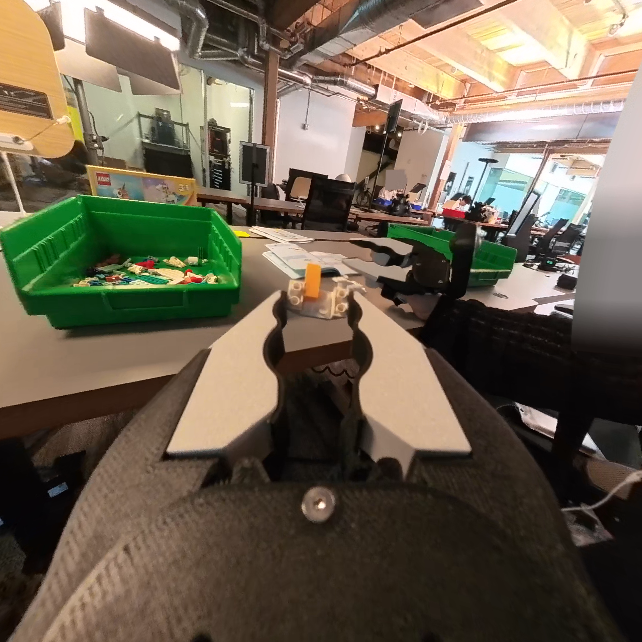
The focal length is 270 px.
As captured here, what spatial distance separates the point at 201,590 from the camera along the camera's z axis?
0.041 meters

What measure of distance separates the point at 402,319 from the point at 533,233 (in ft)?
19.134

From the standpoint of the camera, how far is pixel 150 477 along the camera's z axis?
0.058 meters

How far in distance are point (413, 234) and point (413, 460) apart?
0.788m

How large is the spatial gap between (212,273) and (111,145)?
617.2 centimetres

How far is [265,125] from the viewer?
471.7 centimetres

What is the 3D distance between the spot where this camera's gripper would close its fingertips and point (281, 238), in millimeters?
727

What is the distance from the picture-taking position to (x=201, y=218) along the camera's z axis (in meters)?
0.536

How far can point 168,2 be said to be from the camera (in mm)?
3432

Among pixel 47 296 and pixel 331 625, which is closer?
pixel 331 625

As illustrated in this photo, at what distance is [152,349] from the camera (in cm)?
28.5

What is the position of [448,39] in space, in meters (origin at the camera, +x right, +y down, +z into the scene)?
(2.041, -4.484, 4.297)

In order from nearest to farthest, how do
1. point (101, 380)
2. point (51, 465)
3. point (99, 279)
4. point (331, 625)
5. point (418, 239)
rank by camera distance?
1. point (331, 625)
2. point (101, 380)
3. point (99, 279)
4. point (418, 239)
5. point (51, 465)

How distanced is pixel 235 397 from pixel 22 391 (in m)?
0.259

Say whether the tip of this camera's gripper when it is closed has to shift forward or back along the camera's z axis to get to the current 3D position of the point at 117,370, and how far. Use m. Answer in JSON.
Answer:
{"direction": "forward", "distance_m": 0.099}

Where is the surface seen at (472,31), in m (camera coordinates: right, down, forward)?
(2.424, -4.616, 4.296)

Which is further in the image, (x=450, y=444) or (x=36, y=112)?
(x=36, y=112)

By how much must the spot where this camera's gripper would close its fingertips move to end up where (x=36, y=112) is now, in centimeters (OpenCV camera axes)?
(-48.7, -34.2, 30.9)

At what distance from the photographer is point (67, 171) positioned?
4439 mm

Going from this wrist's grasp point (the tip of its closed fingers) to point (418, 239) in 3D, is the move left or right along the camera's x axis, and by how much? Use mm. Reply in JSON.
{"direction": "right", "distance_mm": 274}

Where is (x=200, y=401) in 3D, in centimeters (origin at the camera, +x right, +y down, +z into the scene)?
(-3.3, 2.2, 7.4)

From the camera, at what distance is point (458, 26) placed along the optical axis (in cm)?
420.7

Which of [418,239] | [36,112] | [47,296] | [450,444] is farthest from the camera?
[418,239]

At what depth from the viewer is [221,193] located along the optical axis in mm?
2536

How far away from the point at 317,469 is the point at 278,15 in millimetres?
5674

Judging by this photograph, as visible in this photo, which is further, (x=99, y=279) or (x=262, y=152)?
(x=262, y=152)

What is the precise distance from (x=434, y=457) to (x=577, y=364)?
39.9 cm
